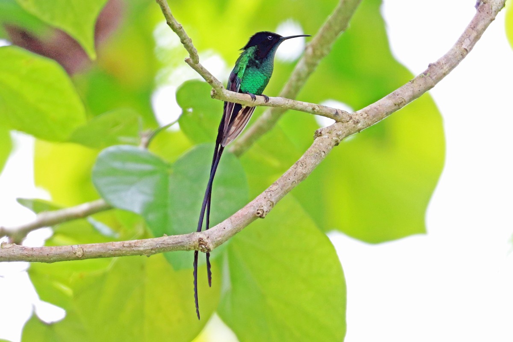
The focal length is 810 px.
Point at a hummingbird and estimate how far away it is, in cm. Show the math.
Pixel: (238, 115)
Edges: (199, 318), (264, 30)
Apparent span = √((264 - 199)² + (318 - 30)²) = 295 px
Real span ≈ 21.4 cm
Distance from the camera = focal length · real span / apparent span = 810 · 21.4 / 295 = 58.8 cm
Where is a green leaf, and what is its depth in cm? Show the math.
Pixel: (169, 190)
Edges: (92, 177), (246, 200)
Apparent span = √((246 - 92)² + (200 - 177)²) = 156 px
Real span ≈ 10.8 cm
Distance from the camera = focal length · real span / apparent span = 810 · 10.8 / 156 = 56.1 cm
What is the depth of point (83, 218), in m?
0.628
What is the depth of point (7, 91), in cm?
61.5
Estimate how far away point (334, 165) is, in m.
0.714
